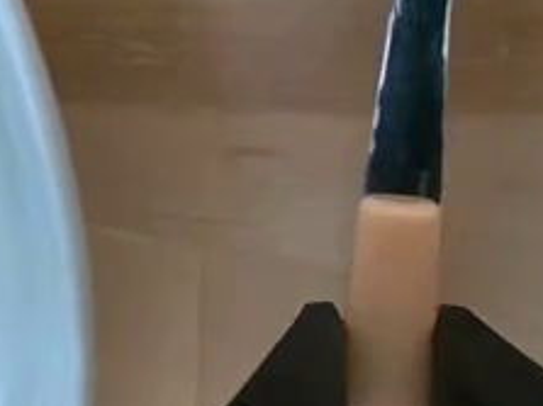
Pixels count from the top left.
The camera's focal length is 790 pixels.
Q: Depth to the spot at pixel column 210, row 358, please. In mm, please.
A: About 132 millimetres from the camera.
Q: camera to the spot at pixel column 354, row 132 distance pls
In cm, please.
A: The spot at pixel column 354, row 132 sits about 11.4 centimetres away.
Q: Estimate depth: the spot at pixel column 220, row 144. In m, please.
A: It's about 0.121 metres away.
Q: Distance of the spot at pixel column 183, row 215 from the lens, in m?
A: 0.126 metres or so.
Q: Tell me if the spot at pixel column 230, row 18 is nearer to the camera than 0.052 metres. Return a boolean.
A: false
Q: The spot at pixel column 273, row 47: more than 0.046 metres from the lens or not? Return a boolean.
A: true
